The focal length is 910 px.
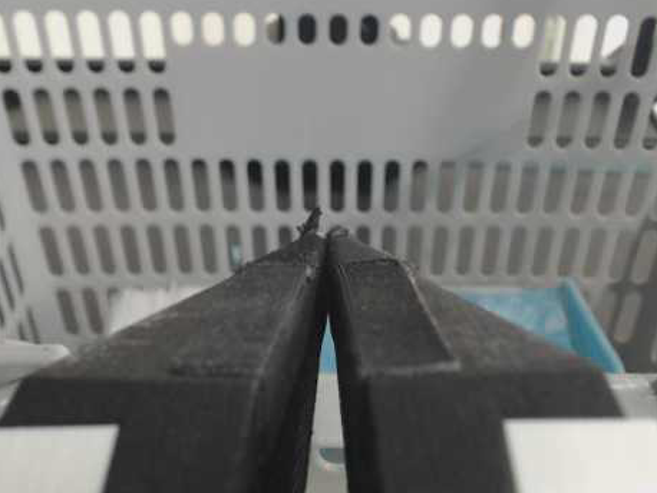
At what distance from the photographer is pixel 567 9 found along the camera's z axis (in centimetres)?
45.2

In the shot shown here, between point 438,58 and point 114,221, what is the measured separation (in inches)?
8.17

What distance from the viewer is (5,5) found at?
447 millimetres

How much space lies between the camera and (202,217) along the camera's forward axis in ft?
1.740

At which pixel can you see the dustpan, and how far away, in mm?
[541, 313], 481 mm

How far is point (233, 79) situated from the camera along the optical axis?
481mm

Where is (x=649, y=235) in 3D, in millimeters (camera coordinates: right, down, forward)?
(194, -6, 550)

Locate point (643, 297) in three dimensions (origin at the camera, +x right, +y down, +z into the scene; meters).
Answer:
(0.198, 0.032, 0.571)

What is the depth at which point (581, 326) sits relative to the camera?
0.463 m

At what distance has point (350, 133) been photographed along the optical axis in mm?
501

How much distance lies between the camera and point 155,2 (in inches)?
17.58

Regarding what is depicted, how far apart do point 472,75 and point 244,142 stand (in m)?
0.129

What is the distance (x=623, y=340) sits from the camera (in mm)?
591
